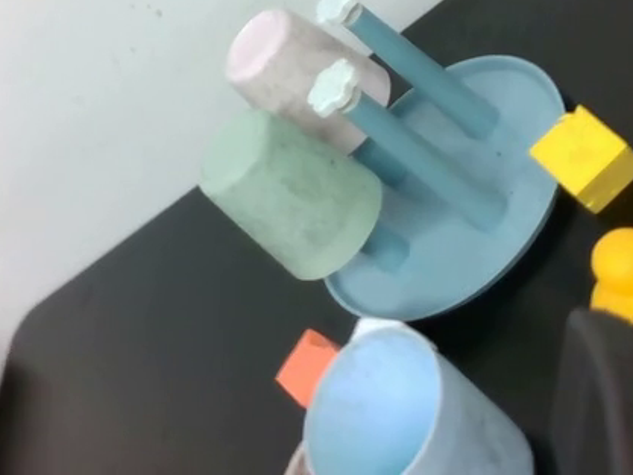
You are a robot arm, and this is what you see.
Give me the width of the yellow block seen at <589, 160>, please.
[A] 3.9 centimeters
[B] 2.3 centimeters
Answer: A
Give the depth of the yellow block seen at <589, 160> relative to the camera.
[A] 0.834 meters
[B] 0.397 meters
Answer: B
